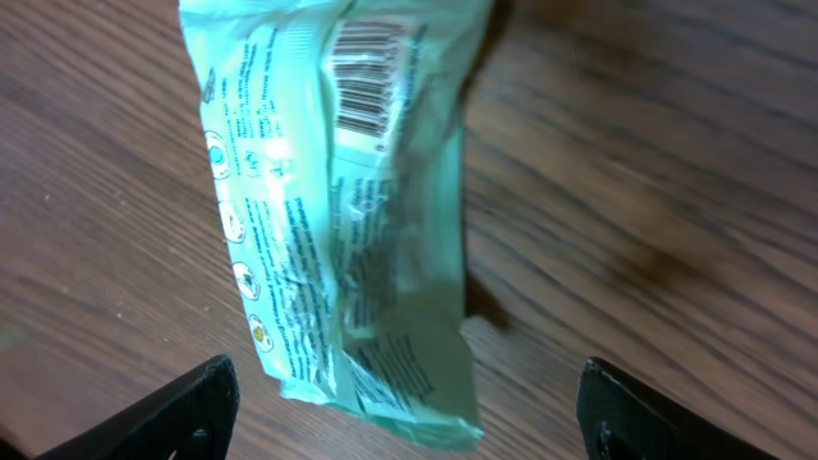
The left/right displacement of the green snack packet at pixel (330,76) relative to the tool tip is 1.5 cm left.
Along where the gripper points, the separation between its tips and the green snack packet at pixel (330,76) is 1.5 cm.
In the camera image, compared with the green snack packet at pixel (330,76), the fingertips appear lower.
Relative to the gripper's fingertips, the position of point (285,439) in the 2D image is lower.
